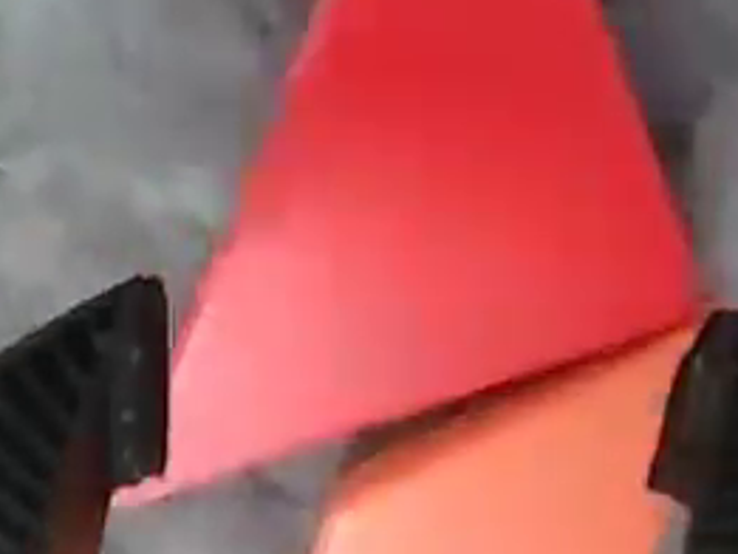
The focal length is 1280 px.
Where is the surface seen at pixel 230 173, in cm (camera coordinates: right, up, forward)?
(-1.5, 1.1, 13.9)

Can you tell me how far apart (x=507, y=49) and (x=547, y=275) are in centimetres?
2.6

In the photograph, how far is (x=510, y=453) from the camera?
150 mm

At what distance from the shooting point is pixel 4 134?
0.449 ft

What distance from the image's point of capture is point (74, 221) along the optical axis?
0.14 meters

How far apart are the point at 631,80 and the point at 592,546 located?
5.5cm

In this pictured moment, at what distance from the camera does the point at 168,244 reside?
143 millimetres

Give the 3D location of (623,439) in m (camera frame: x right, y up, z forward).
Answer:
(0.028, -0.018, 0.150)

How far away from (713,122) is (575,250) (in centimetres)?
1.9

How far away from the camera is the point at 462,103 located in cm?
13.4

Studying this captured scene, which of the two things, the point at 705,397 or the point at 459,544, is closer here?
the point at 705,397

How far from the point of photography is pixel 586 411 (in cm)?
14.8

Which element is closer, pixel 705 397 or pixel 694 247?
pixel 705 397

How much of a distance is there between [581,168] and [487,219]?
0.43 inches

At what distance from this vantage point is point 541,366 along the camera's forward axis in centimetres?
14.7

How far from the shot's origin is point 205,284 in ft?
0.47

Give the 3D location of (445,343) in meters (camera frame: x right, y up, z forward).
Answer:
(0.008, -0.007, 0.145)

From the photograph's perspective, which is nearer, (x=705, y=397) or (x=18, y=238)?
(x=705, y=397)

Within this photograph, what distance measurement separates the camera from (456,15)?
0.426 ft

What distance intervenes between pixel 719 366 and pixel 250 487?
0.200 feet

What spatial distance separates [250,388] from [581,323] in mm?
37
